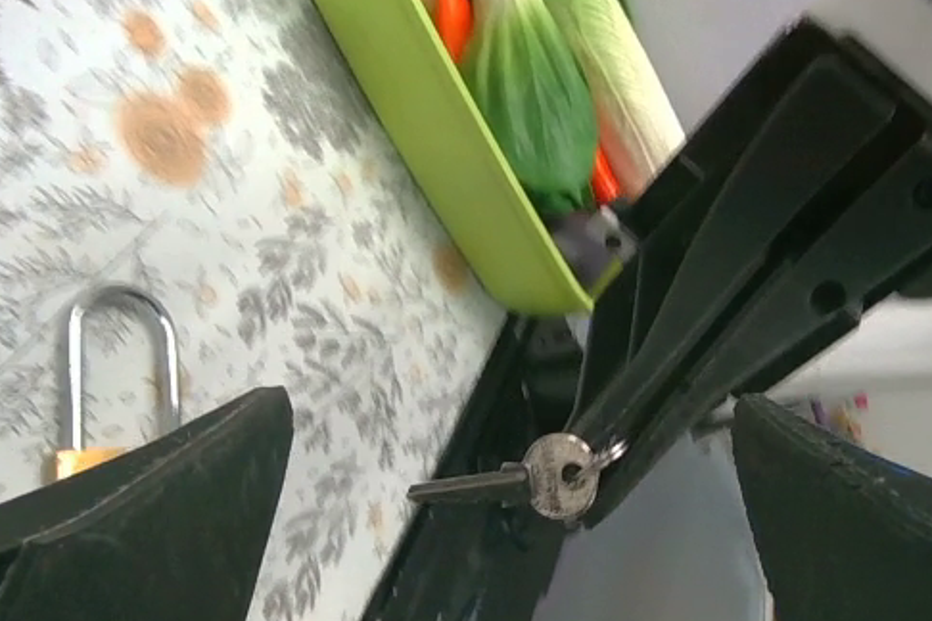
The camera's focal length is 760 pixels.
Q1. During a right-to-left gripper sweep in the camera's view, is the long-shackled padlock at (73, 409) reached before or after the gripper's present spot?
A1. After.

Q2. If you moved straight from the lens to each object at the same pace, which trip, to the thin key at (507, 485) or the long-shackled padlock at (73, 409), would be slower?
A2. The long-shackled padlock.

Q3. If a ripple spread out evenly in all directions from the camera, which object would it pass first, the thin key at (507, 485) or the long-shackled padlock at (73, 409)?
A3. The thin key.

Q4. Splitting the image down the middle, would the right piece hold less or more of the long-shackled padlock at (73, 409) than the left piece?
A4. Less.

